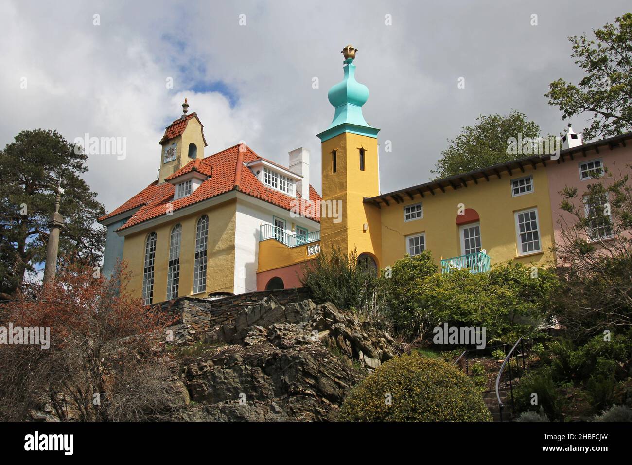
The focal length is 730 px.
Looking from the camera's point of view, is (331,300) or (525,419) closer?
(525,419)

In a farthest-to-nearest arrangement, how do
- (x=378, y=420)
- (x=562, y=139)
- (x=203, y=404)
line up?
(x=562, y=139)
(x=203, y=404)
(x=378, y=420)

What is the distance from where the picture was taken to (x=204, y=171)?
34750 millimetres

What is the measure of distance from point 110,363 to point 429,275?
10926 mm

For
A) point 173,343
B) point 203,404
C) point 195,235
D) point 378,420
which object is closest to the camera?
point 378,420

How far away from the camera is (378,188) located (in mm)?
29156

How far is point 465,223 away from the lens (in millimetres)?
26594

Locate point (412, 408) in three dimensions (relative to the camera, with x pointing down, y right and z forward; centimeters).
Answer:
(345, 189, 1435)

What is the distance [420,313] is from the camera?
22781 mm

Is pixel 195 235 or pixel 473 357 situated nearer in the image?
pixel 473 357

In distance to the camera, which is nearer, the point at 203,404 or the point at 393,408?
the point at 393,408

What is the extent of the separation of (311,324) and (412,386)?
21.1ft

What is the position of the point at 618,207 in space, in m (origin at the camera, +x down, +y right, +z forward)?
(-0.61, 7.57, 18.39)

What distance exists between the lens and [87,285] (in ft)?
61.5

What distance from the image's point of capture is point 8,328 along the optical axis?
18.3 meters

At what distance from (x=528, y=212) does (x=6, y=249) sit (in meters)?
25.9

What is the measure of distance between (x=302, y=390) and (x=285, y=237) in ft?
50.2

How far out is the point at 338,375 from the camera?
18.1 m

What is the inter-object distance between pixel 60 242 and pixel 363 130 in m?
17.1

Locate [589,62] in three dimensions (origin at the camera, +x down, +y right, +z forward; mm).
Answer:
(-6538, 10541, 28250)

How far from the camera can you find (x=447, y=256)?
26500 millimetres

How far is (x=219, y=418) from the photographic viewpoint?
17.2 meters

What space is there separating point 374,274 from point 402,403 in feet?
33.3
